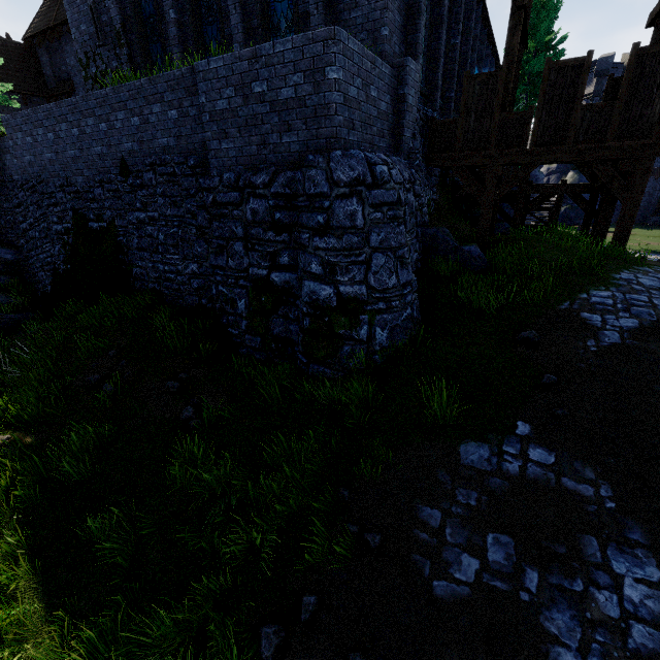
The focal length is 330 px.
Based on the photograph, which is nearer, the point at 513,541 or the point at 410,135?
the point at 513,541

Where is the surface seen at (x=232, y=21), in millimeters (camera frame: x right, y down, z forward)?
(-3161, -10017, 10703)

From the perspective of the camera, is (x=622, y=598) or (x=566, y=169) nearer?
(x=622, y=598)

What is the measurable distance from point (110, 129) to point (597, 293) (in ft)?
42.9

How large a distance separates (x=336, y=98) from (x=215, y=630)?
817 centimetres

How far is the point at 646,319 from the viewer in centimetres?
619

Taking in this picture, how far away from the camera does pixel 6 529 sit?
4.72m

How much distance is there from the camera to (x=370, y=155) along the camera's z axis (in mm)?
6363

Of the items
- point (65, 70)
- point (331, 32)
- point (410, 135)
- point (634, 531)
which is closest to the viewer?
point (634, 531)

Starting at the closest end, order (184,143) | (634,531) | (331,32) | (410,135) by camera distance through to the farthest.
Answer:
1. (634,531)
2. (331,32)
3. (184,143)
4. (410,135)

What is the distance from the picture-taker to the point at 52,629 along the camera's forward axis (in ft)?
12.8

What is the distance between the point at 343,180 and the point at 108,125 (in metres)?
7.85

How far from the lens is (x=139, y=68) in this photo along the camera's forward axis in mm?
13453

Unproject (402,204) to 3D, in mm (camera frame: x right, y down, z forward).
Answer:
(1454, -2505, 6598)

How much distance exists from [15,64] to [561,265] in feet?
103

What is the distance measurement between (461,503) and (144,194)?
10597 mm

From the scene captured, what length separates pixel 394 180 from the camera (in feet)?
21.1

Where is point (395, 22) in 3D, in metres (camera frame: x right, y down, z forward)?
(1.90, -8.94, 9.59)

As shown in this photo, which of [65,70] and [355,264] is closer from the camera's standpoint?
[355,264]

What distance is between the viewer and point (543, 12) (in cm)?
2397

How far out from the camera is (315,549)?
14.1 ft

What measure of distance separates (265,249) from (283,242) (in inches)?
19.0

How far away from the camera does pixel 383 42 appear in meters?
9.32
